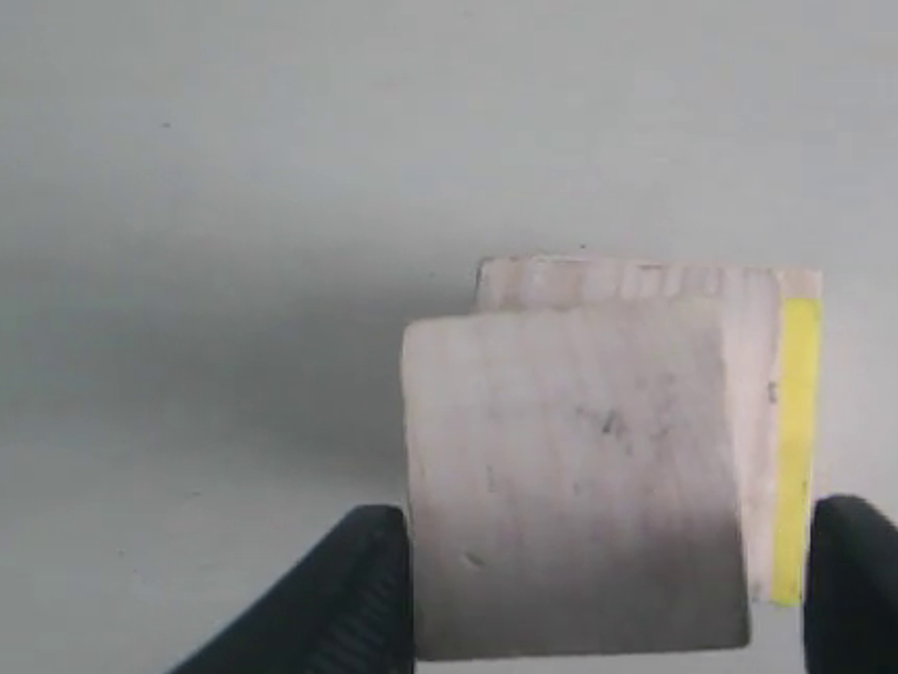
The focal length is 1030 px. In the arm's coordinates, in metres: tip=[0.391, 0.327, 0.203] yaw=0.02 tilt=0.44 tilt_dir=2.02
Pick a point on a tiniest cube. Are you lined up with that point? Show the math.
Tiniest cube: pixel (571, 478)
Where the gripper would land: (612, 580)
Error right in the picture ≈ -0.004 m
Error up in the picture ≈ 0.012 m
Picture right, in the arm's axes = (cos(yaw), sin(yaw)) = (cos(0.02), sin(0.02)) = (1.000, 0.020)
Picture up, in the arm's axes = (-sin(yaw), cos(yaw)) = (-0.020, 1.000)
Move = error right × picture right + error up × picture up = -0.004 × (1.000, 0.020) + 0.012 × (-0.020, 1.000) = (-0.004, 0.012) m
Target = tip + move = (0.391, 0.327) + (-0.004, 0.012) = (0.387, 0.339) m
Distance to move = √((-0.004)² + 0.012²) = 0.013 m
Lined up (within 0.02 m)? 0.013 < 0.02, so yes
